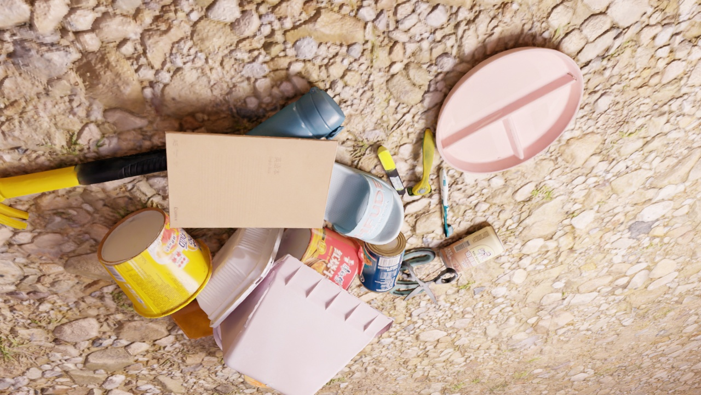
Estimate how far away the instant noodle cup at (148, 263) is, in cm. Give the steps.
Edge pixels: (125, 216), (189, 303)
Actual size parallel to the image plane ≈ 15.8 cm
Size in the image = √((189 − 125)² + (303 − 216)²) = 108 px
Focal length ≈ 500 px
Distance from the camera = focal length × actual size ÷ size in the image = 500 × 15.8 ÷ 108 = 73.1 cm
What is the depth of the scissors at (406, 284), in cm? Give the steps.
Edge pixels: (425, 247), (395, 295)
Actual size parallel to the image plane ≈ 11.7 cm
Size in the image = √((425 − 395)² + (295 − 247)²) = 57 px
Distance from the camera = focal length × actual size ÷ size in the image = 500 × 11.7 ÷ 57 = 102.6 cm
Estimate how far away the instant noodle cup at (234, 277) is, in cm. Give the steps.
Edge pixels: (283, 228), (208, 319)
Actual size parallel to the image plane ≈ 18.7 cm
Size in the image = √((283 − 208)² + (319 − 228)²) = 118 px
Distance from the camera = focal length × actual size ÷ size in the image = 500 × 18.7 ÷ 118 = 79.2 cm
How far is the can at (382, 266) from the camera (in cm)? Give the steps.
Edge pixels: (401, 232), (368, 289)
Actual size parallel to the image plane ≈ 11.9 cm
Size in the image = √((401 − 368)² + (289 − 232)²) = 66 px
Distance from the camera = focal length × actual size ÷ size in the image = 500 × 11.9 ÷ 66 = 90.2 cm
